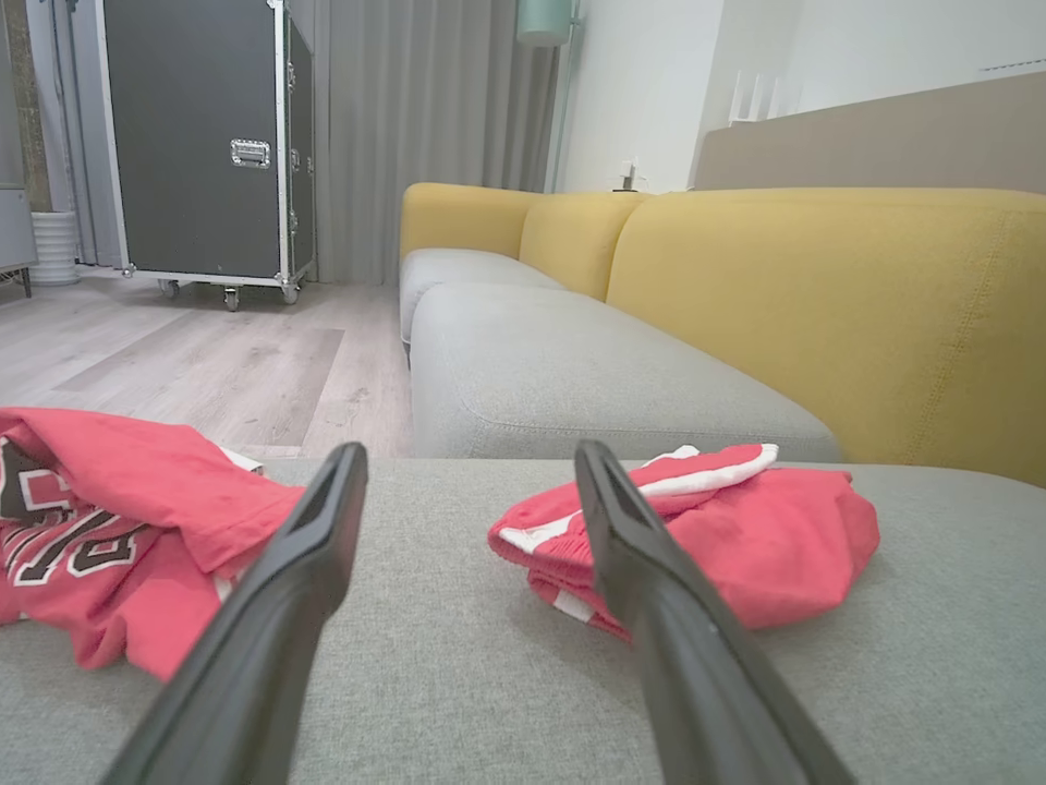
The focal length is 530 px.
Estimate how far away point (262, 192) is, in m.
2.261
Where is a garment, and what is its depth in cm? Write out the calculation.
Position in the image: (101, 521)
Endpoints: (83, 666), (127, 419)
Size in the image = √((127 - 83)² + (666 - 419)²) = 251 px
Actual size ≈ 11.7 cm
Depth = focal length × actual size / size in the image = 530 × 11.7 / 251 = 24.7 cm
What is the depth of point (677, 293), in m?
1.263
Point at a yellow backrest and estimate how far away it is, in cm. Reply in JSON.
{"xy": [920, 306], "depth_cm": 67.9}
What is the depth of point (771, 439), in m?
0.711
